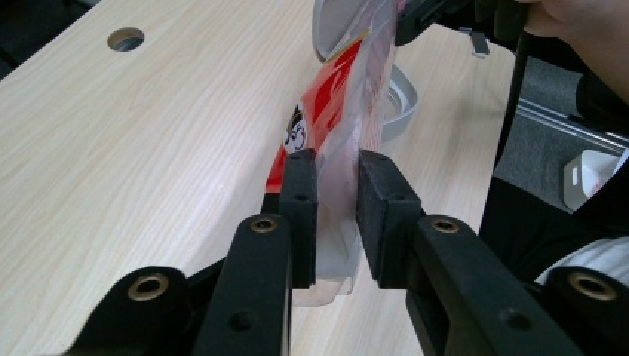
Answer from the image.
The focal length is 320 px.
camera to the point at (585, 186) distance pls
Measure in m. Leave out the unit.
1.013

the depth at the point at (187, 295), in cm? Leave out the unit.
6.2

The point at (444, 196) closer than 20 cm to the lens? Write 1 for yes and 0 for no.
0

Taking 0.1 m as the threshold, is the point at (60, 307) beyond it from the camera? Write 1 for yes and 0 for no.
1

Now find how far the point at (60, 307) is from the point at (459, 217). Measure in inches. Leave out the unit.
15.9

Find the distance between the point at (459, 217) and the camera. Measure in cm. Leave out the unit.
35.6

